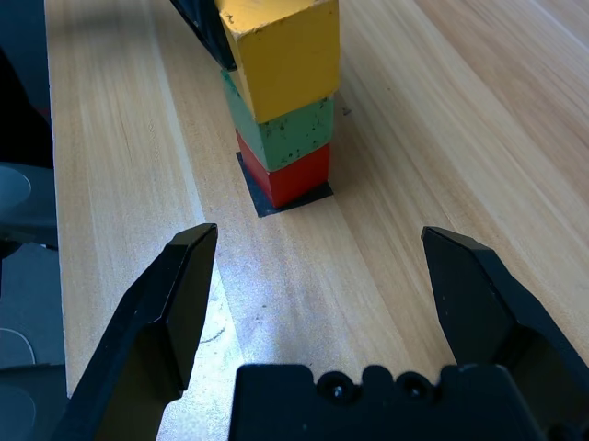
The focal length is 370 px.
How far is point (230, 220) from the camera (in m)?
0.22
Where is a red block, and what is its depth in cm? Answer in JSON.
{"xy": [285, 184], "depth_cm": 20.9}
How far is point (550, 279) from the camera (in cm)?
18.6
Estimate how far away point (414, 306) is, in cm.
18.6
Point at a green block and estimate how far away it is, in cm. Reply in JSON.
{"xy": [289, 137], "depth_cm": 18.0}
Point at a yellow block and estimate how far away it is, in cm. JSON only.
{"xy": [282, 40], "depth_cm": 13.6}
